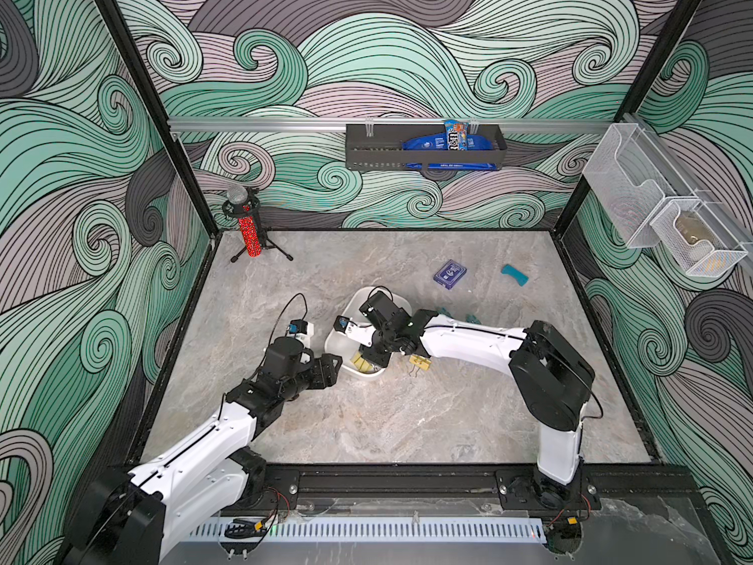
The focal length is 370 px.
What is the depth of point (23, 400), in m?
0.591
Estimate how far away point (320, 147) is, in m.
1.047
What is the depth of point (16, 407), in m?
0.578
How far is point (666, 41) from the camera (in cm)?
80.6
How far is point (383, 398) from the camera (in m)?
0.877
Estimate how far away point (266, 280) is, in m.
1.106
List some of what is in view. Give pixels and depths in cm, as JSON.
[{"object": "blue playing card box", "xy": [448, 275], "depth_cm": 109.0}, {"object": "red glitter microphone", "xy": [251, 241], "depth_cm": 104.2}, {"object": "black base rail", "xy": [506, 490], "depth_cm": 74.1}, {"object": "blue package in basket", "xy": [457, 137], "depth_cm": 91.8}, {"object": "white slotted cable duct", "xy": [510, 531], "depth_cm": 71.1}, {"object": "black microphone tripod stand", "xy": [249, 209], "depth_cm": 95.5}]
